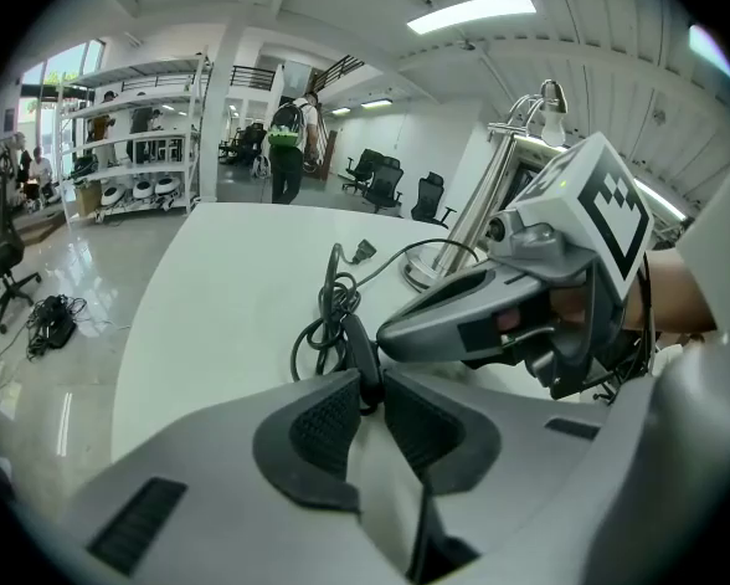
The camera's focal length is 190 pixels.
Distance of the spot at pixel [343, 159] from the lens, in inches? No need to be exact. about 181in
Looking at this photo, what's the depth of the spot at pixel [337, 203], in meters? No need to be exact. about 3.10m
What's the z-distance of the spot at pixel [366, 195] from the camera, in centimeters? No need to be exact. about 269cm
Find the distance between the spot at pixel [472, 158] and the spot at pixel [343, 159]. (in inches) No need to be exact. about 139in
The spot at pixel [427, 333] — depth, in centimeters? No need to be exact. about 10cm
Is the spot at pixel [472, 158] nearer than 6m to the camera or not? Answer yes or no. yes
